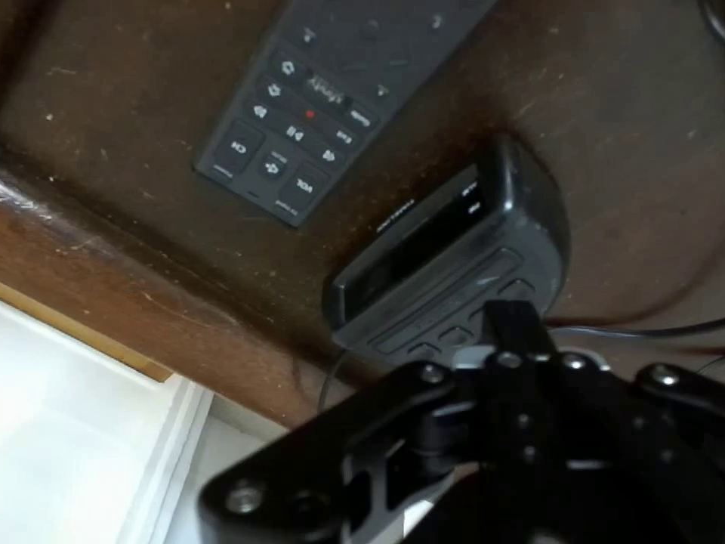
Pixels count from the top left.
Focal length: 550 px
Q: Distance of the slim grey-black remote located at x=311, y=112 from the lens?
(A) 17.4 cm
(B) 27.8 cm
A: A
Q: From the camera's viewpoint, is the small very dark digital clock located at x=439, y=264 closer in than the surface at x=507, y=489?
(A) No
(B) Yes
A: A
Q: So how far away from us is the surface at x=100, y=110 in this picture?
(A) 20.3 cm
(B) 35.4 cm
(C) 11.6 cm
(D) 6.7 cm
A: A
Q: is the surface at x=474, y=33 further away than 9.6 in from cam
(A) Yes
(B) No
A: B
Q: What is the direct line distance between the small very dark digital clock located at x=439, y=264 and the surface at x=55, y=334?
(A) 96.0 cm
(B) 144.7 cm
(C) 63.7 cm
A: B
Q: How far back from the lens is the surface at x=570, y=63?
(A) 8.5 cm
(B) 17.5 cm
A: B
